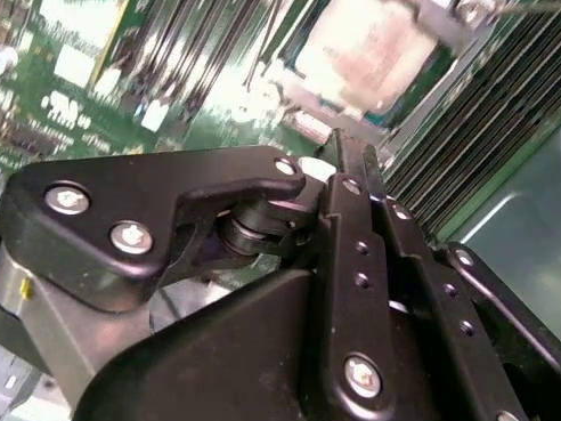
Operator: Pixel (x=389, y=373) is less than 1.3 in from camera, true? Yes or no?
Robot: no
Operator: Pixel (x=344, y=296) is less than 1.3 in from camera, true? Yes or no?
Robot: no
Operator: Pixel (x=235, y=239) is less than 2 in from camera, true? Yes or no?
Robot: no
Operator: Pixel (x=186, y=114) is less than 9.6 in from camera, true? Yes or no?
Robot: yes
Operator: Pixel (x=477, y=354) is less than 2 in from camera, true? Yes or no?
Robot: no
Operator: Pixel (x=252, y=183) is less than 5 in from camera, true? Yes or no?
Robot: yes
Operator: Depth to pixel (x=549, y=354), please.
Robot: Its depth is about 3.8 in.
